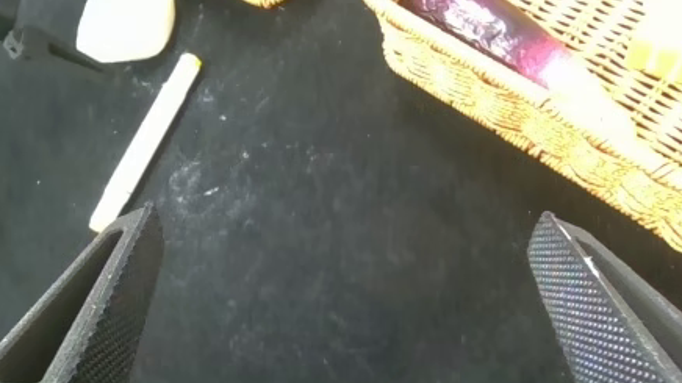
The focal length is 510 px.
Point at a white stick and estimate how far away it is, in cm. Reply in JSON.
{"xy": [166, 105], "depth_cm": 39.5}
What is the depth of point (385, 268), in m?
0.31
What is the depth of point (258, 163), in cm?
35.9
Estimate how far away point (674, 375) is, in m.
0.08
